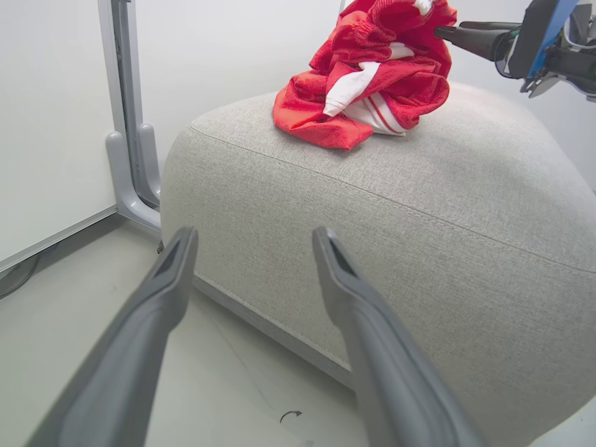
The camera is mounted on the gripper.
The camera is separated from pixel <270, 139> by 362 millimetres.
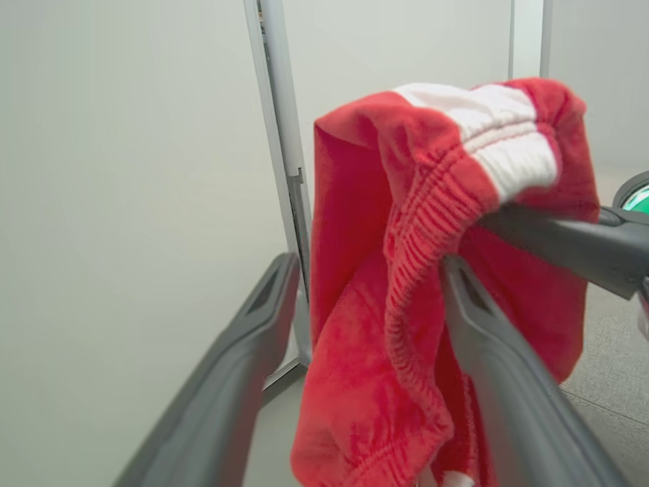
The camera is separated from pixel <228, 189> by 671 millimetres.
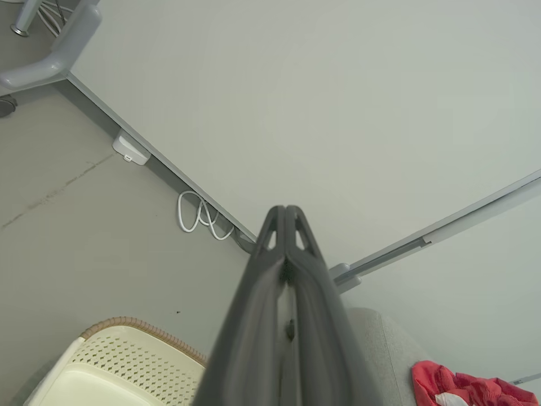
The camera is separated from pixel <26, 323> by 437 millimetres.
